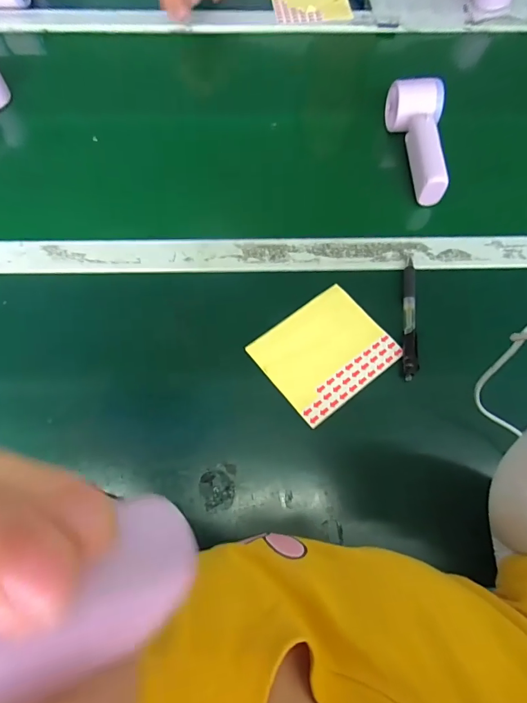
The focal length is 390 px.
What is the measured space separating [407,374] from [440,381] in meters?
0.048

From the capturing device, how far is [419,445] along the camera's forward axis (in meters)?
0.427

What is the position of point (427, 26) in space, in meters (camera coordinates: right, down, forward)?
(0.257, -0.508, 0.617)

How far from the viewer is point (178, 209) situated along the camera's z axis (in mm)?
625

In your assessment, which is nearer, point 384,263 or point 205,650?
point 205,650

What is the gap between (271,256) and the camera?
16.98 inches

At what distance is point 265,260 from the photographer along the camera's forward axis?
42.9 centimetres

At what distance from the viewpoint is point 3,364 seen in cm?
67.1

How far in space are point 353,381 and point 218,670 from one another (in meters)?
0.249

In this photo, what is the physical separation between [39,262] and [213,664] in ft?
1.345

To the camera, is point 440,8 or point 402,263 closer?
point 402,263

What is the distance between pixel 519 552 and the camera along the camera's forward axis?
268mm

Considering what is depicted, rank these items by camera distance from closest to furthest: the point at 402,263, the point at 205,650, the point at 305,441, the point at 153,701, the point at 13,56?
the point at 153,701 → the point at 205,650 → the point at 402,263 → the point at 305,441 → the point at 13,56

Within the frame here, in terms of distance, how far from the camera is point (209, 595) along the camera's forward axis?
217 millimetres

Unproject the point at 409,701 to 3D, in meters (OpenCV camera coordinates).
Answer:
(0.062, 0.150, 0.169)

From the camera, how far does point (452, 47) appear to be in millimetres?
707

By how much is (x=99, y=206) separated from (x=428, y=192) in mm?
454

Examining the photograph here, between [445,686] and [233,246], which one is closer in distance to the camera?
[445,686]

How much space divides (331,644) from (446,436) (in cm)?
25.9

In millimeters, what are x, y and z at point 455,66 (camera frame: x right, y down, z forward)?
(349, -519, 719)

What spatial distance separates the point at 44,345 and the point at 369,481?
0.589 metres

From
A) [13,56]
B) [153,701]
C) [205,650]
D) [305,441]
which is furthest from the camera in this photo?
[13,56]

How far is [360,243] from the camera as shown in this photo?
439 mm
